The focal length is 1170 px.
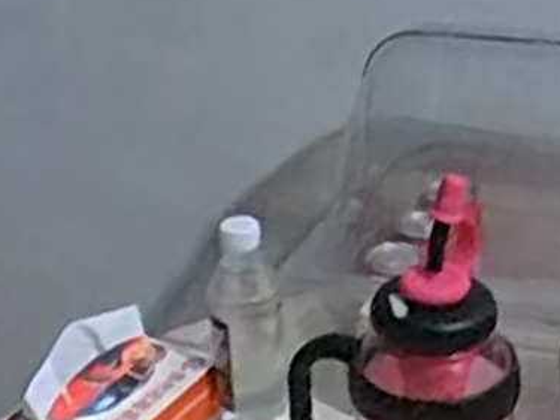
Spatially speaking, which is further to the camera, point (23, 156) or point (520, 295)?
point (23, 156)

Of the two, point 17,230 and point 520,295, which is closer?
point 520,295

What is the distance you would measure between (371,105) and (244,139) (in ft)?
0.913

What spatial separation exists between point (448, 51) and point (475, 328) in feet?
1.138

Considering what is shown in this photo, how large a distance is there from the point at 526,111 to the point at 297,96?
310 millimetres

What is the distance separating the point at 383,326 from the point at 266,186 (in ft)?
2.175

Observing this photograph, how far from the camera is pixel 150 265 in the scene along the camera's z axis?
58.36 inches

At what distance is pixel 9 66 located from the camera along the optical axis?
136.3 cm

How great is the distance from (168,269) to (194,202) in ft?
0.383

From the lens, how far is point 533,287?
3.932 ft

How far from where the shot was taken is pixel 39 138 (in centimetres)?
142.7

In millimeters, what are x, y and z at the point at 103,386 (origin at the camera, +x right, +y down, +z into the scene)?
(-142, 143, 950)

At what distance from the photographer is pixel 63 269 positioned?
151.3cm

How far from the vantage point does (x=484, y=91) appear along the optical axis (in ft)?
3.411

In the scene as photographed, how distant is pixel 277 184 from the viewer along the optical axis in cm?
137.9

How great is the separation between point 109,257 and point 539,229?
1.868 feet

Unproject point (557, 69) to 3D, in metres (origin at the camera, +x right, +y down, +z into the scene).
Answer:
(0.232, -0.118, 0.971)

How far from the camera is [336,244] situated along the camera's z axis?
1.023m

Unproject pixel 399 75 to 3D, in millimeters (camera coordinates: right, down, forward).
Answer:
(108, -121, 1050)

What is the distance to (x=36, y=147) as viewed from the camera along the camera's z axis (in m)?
1.433
